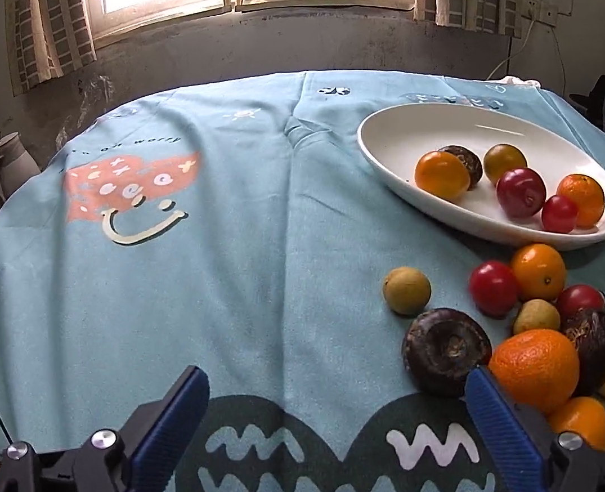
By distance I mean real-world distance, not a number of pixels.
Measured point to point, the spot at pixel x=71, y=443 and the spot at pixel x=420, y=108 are 41.9cm apart.
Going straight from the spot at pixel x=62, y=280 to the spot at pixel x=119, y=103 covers 102.3cm.
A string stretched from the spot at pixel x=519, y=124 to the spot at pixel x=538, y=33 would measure 99.6cm.
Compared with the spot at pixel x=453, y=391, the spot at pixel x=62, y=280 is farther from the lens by 6.5cm.
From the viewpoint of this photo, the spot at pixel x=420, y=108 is 35.3cm away.
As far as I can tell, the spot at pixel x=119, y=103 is 96.9cm from the camera.
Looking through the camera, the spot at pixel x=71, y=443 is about 11.7cm away.
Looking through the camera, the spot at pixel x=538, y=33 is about 84.9cm away.
